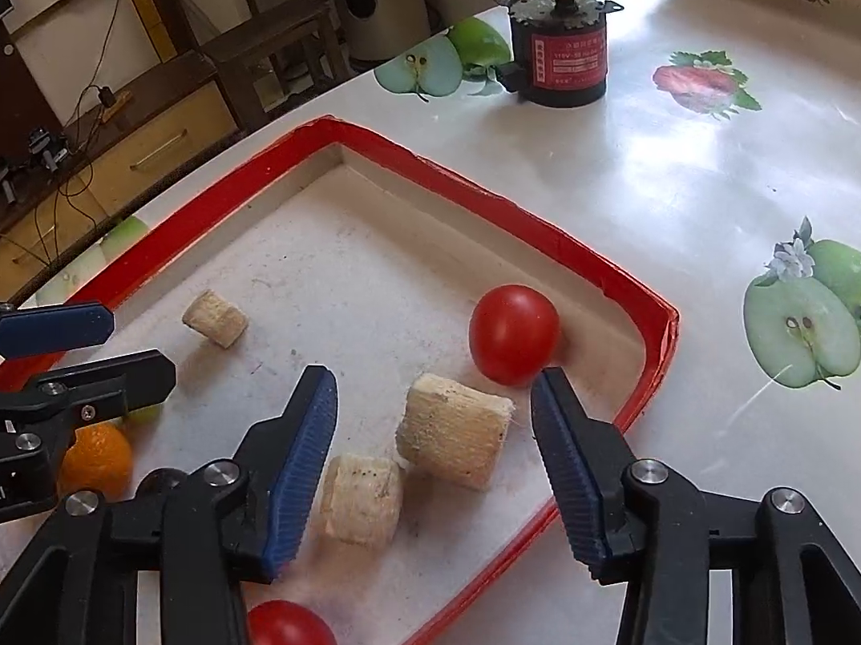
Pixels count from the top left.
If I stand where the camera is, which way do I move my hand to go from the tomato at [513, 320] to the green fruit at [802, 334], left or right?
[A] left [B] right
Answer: B
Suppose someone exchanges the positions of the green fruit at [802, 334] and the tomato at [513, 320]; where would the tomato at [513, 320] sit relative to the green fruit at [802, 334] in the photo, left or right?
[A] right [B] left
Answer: A
